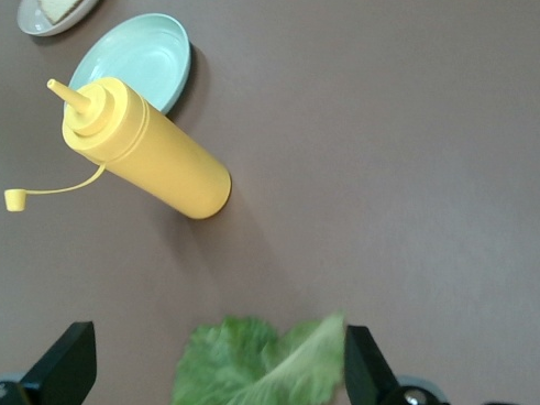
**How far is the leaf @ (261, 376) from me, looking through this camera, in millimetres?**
Somewhere near 344 mm.

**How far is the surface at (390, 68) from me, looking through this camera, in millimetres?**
Somewhere near 405 mm.

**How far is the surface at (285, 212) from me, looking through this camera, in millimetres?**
Somewhere near 398 mm.

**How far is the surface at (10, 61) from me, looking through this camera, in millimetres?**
Somewhere near 714 mm.

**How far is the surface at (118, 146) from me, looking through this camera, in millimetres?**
Somewhere near 294 mm.

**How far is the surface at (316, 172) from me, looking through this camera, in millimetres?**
Somewhere near 399 mm.

